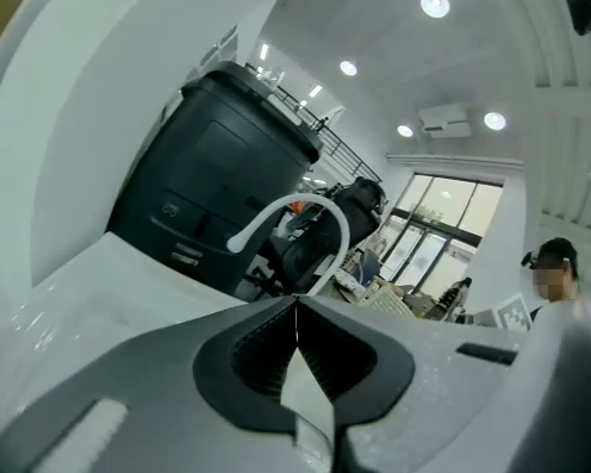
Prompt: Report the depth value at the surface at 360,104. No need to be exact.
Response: About 479 centimetres.

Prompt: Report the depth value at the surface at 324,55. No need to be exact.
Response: About 354 centimetres.

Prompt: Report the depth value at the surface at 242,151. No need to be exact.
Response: About 53 centimetres.

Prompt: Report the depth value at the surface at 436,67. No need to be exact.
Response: About 231 centimetres.

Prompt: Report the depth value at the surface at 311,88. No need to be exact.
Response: About 465 centimetres.

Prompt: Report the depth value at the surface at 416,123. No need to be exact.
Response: About 438 centimetres.

